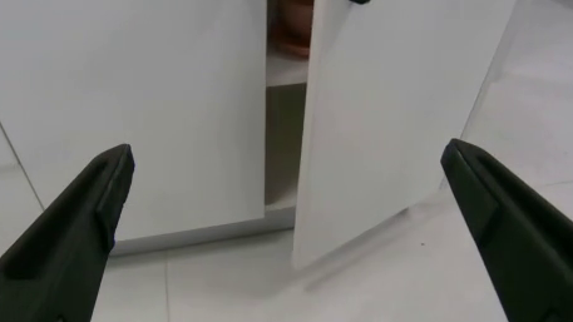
[INFO] estimated depth of the brownish rounded vessel at pixel (294, 19) (cm): 69.9
[INFO] depth order the point at (548, 0) vs the point at (495, 1) - farther: point at (548, 0)
[INFO] the point at (327, 45) z-depth (cm): 46.5
[INFO] the point at (406, 89) z-depth (cm): 60.8
[INFO] estimated 3D distance, the point at (327, 45) to the brownish rounded vessel at pixel (294, 19) (cm): 25.9
[INFO] dist the point at (495, 1) to the point at (243, 267) (cm): 62.0
[INFO] camera range to the point at (536, 280) (cm): 8.9
